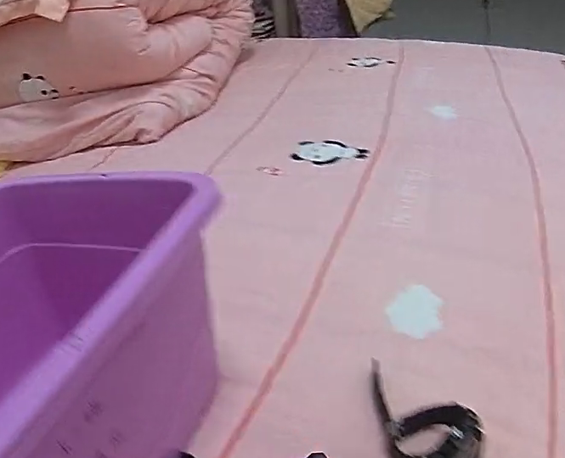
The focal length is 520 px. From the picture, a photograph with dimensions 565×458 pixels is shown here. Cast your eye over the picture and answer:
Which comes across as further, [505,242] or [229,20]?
[229,20]

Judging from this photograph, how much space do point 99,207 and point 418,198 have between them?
1.432 feet

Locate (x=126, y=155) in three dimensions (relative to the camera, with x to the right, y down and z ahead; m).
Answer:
(-0.291, -0.146, 0.967)

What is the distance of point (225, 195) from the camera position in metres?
0.762

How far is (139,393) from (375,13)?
180.4cm

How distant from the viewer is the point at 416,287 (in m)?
0.538

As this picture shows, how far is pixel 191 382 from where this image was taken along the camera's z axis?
377mm

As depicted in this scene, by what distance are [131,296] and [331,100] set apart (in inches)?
35.35

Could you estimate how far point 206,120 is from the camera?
1.080 metres

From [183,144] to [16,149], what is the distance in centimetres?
37.8

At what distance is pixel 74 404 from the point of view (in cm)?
23.5

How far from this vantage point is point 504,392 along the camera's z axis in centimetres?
40.7

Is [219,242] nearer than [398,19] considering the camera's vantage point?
Yes

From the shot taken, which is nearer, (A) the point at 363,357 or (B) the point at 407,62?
(A) the point at 363,357

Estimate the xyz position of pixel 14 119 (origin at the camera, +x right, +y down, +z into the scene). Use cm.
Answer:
(-56.6, -26.6, 102.7)

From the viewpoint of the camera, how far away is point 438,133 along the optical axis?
87.9 cm

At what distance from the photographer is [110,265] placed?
0.444m

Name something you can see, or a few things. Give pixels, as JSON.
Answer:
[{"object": "black watch", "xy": [436, 441]}, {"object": "bin", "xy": [138, 236]}]
